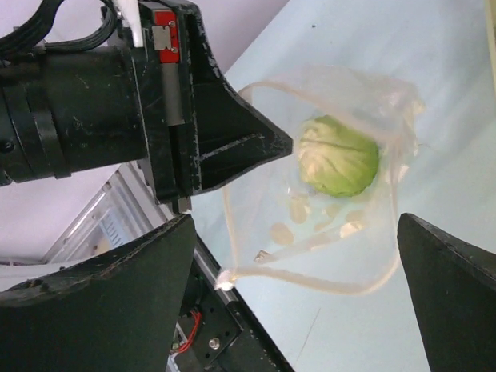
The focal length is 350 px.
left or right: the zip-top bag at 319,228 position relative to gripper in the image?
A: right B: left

A

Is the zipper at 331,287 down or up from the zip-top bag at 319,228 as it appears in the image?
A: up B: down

B

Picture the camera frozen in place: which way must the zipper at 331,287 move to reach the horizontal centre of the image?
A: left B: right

A

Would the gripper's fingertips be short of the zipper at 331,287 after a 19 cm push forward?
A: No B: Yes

A

